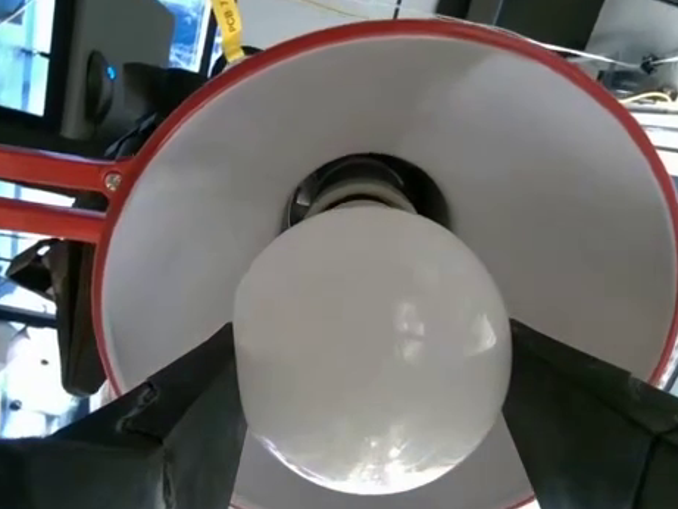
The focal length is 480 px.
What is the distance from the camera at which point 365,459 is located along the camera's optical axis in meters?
0.09

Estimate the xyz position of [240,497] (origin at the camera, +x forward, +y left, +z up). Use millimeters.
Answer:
(136, 29, -70)

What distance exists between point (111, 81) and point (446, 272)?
0.99 meters

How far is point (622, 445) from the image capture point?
6.4 cm

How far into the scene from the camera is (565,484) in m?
0.08

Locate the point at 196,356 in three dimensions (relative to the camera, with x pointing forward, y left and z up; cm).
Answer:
(8.3, 2.5, -1.8)

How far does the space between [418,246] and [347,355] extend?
0.02 meters

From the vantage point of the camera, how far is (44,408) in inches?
98.23

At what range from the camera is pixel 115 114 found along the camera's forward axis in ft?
3.02

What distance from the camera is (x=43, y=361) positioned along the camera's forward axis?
2382 millimetres

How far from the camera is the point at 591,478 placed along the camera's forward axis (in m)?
0.07

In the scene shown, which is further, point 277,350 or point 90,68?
point 90,68

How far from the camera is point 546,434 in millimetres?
82

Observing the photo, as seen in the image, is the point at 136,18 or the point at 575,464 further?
the point at 136,18

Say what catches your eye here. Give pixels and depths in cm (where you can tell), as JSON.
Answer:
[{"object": "lightbulb", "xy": [369, 344], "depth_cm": 8.6}, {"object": "shade", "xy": [587, 183]}]

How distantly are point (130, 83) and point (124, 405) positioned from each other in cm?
29.8

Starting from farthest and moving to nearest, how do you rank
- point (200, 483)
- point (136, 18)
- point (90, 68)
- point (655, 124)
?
point (655, 124) > point (136, 18) > point (90, 68) > point (200, 483)

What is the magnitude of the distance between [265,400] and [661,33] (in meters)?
3.10
